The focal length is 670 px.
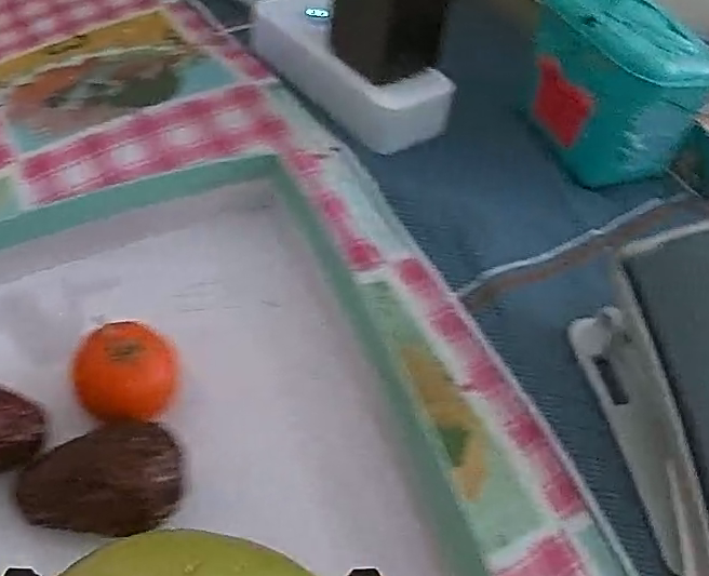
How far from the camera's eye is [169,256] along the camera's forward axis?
0.842 ft

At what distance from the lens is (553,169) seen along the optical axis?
32.7 cm

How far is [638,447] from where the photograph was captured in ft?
0.773

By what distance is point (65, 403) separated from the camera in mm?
212

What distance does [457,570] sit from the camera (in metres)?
0.189

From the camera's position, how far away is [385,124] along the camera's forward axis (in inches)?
12.07

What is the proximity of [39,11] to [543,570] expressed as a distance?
1.379ft

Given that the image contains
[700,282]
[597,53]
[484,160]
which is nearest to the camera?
[700,282]

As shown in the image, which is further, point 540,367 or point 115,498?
point 540,367

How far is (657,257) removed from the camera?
0.220 metres

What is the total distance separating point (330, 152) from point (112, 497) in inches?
7.35

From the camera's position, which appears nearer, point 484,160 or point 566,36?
point 566,36

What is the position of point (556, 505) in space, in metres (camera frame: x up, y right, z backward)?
(-0.072, 0.075, -0.220)

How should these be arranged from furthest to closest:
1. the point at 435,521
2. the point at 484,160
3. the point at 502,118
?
the point at 502,118 → the point at 484,160 → the point at 435,521

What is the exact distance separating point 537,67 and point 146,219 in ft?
0.694

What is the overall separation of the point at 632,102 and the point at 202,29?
0.790 feet

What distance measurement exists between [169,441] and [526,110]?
265mm

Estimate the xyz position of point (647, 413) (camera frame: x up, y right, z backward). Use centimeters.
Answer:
(-4.3, 12.0, -24.5)

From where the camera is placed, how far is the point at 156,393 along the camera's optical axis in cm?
19.7

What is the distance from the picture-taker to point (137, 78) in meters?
0.321

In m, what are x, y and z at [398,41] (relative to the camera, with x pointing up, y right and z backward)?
(0.110, 0.024, -0.285)

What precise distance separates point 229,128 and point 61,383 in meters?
0.145

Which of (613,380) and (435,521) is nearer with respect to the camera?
(435,521)
